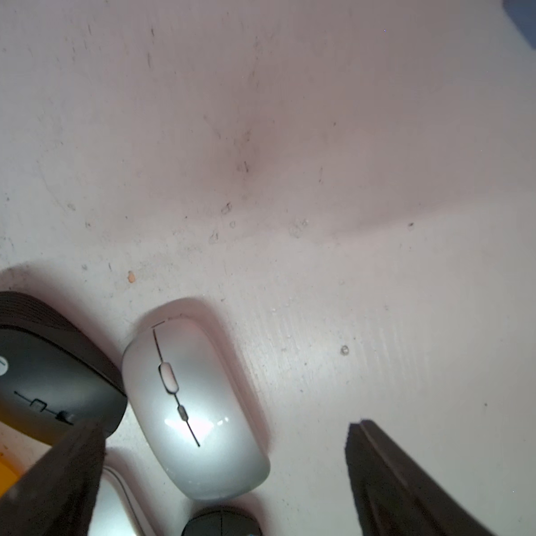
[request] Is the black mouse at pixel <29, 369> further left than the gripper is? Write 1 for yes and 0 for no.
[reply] 1
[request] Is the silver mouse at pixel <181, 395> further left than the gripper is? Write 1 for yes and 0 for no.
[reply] 1
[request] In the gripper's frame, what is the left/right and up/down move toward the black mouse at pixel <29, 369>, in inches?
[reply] Move 4.1 in left and 1.0 in down.
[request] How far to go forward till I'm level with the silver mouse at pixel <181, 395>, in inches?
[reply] It's 2.1 in.
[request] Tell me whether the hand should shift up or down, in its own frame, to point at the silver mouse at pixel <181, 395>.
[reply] It's down in the gripper's frame.
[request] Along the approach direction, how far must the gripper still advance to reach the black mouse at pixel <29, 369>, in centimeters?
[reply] 5.2 cm from the fingertips.
